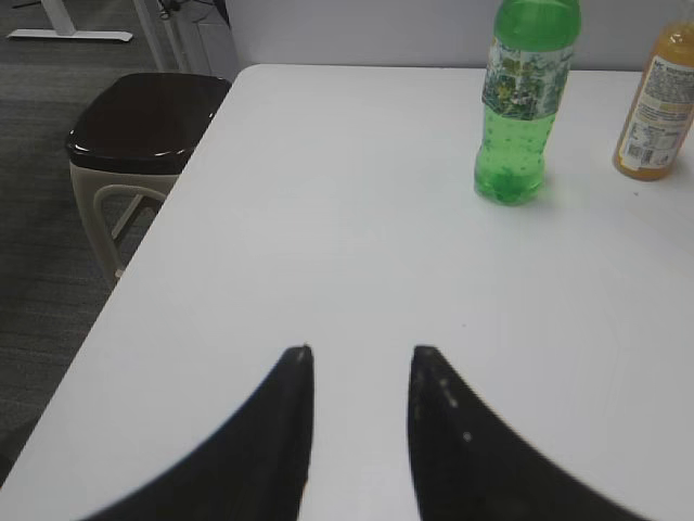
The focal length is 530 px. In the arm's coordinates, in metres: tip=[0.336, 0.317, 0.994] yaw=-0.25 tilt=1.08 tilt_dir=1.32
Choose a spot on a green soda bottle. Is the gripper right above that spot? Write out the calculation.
Green soda bottle: at (536, 32)
Spot straight below the gripper: below the picture
Offset right in the picture ≈ 0.123 m
Offset up in the picture ≈ 0.300 m
Picture right, in the arm's axes = (cos(yaw), sin(yaw)) = (cos(-0.25), sin(-0.25)) = (0.969, -0.247)
Picture up, in the arm's axes = (-sin(yaw), cos(yaw)) = (0.247, 0.969)
Move = offset right × picture right + offset up × picture up = 0.123 × (0.969, -0.247) + 0.300 × (0.247, 0.969) = (0.193, 0.260) m
New position = tip + move = (0.336, 0.317) + (0.193, 0.260) = (0.529, 0.577) m
Distance to move = √(0.193² + 0.260²) = 0.324 m
Lined up (within 0.02 m)? 0.324 ≥ 0.02, so no
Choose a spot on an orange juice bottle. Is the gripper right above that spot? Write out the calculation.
Orange juice bottle: at (658, 122)
Spot straight below the gripper: below the picture
Offset right in the picture ≈ 0.254 m
Offset up in the picture ≈ 0.321 m
Picture right, in the arm's axes = (cos(yaw), sin(yaw)) = (cos(-0.25), sin(-0.25)) = (0.969, -0.247)
Picture up, in the arm's axes = (-sin(yaw), cos(yaw)) = (0.247, 0.969)
Move = offset right × picture right + offset up × picture up = 0.254 × (0.969, -0.247) + 0.321 × (0.247, 0.969) = (0.325, 0.248) m
New position = tip + move = (0.336, 0.317) + (0.325, 0.248) = (0.661, 0.565) m
Distance to move = √(0.325² + 0.248²) = 0.409 m
Lined up (within 0.02 m)? 0.409 ≥ 0.02, so no
